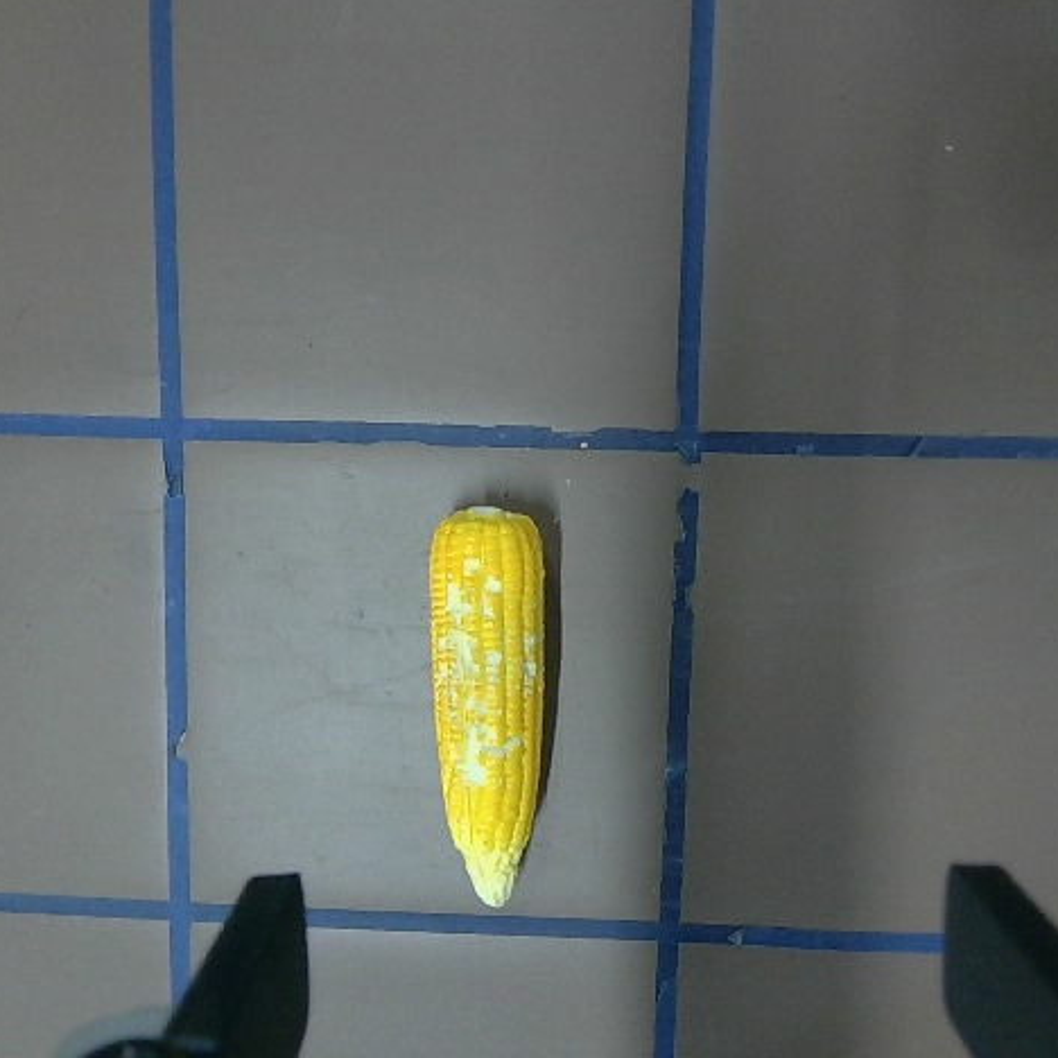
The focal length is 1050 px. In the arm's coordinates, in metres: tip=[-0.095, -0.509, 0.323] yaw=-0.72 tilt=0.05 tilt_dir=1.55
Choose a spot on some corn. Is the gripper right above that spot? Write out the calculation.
Corn: at (487, 561)
Where the gripper would land: (586, 571)
Error right in the image: about -0.047 m
Error up in the image: about 0.012 m
Image right, in the arm's axes = (cos(yaw), sin(yaw)) = (cos(-0.72), sin(-0.72)) = (0.752, -0.659)
Image up, in the arm's axes = (-sin(yaw), cos(yaw)) = (0.659, 0.752)
Move = error right * image right + error up * image up = -0.047 * (0.752, -0.659) + 0.012 * (0.659, 0.752) = (-0.027, 0.040) m
Target = tip + move = (-0.095, -0.509) + (-0.027, 0.040) = (-0.122, -0.469) m
Distance to move = sqrt((-0.027)^2 + 0.040^2) = 0.048 m
Lined up (within 0.02 m)? 0.048 >= 0.02, so no
